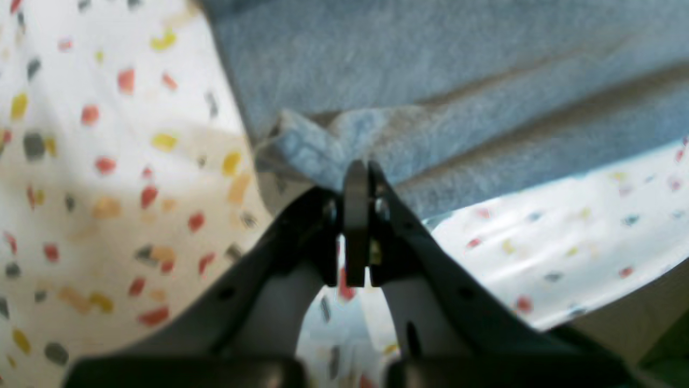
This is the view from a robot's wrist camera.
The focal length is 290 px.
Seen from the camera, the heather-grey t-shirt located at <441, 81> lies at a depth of 5.9 inches.
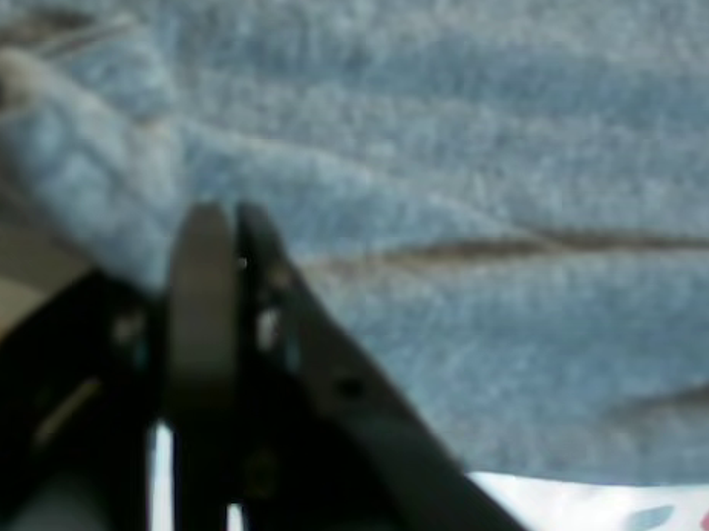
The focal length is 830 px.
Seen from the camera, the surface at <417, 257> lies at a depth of 6.0 inches.
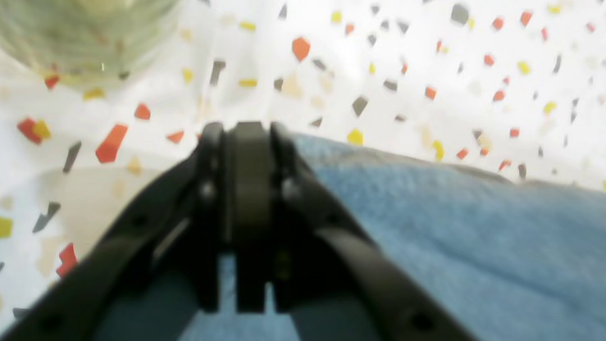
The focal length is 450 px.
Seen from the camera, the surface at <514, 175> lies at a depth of 12.3 inches.
